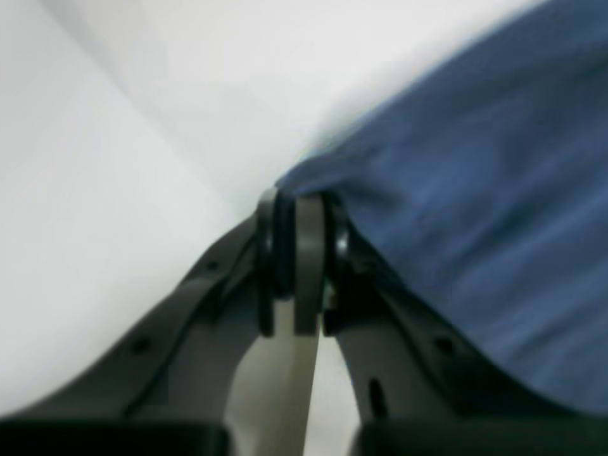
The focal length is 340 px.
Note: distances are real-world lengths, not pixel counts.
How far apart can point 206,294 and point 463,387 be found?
0.050 metres

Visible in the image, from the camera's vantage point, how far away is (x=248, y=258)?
0.088 m

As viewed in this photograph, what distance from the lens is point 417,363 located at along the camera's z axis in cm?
5.9

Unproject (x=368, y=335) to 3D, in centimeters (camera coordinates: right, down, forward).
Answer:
(1.5, 2.5, 8.0)

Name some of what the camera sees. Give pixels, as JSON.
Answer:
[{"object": "T-shirt", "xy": [518, 221]}]

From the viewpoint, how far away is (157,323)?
6.5 centimetres

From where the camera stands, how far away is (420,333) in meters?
0.064

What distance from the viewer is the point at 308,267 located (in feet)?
0.293

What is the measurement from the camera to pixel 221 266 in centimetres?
8.4

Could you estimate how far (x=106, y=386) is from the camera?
5.2 centimetres

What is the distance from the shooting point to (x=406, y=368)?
63 mm

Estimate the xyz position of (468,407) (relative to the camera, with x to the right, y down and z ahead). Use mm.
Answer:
(24, 26, 50)
